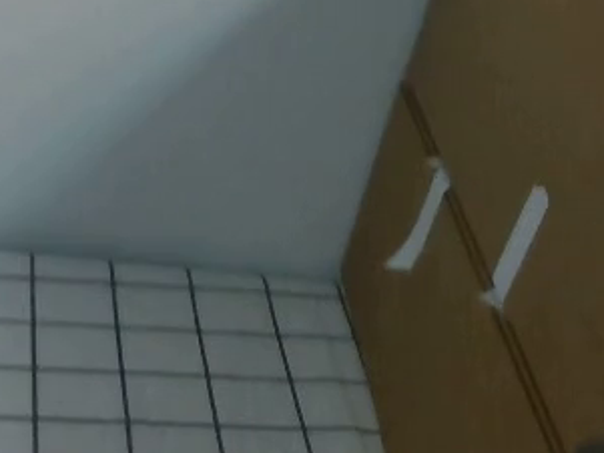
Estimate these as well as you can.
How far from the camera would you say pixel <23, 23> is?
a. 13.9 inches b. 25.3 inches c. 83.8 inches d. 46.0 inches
b. 25.3 inches
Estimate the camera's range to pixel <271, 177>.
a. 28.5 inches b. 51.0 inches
a. 28.5 inches
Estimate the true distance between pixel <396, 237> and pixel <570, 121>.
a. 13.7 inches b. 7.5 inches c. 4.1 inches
b. 7.5 inches
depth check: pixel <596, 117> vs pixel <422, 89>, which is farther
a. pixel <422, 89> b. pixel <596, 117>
a. pixel <422, 89>
